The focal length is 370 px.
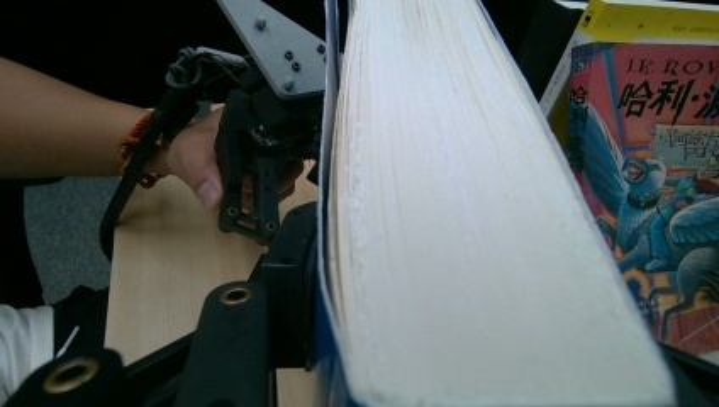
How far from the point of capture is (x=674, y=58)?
24.3 centimetres

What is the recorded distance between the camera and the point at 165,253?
1.037 feet

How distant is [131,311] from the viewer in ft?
0.905

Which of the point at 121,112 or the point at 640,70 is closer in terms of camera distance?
the point at 640,70

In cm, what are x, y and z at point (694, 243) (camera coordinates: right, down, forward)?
(26.7, 3.2, 29.2)

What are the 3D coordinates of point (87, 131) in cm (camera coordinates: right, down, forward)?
(-22.4, -5.9, 30.1)

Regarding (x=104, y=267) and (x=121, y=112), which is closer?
(x=121, y=112)

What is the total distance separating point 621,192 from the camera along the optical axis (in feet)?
0.865

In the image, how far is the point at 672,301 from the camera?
0.293 metres

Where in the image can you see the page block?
(440, 170)

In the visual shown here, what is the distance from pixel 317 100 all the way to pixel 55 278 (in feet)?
3.701

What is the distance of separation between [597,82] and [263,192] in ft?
0.747

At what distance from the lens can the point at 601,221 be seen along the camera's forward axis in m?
0.261

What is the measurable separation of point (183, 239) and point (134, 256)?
40 millimetres

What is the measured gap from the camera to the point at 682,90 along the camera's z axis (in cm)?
25.1

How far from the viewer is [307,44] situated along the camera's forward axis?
7.57 inches

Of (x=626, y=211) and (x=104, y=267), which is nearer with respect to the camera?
(x=626, y=211)

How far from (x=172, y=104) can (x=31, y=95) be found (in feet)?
0.481
